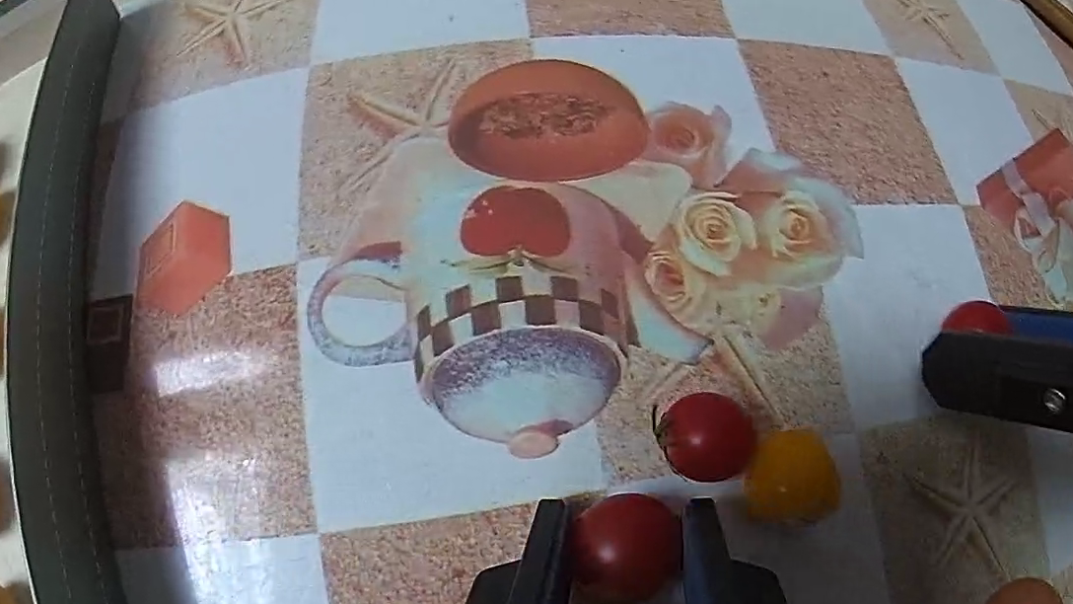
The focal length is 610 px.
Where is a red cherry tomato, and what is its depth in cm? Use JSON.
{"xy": [623, 543], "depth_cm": 11.0}
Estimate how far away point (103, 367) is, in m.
0.113
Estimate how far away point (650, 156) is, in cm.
15.7
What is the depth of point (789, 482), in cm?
12.5
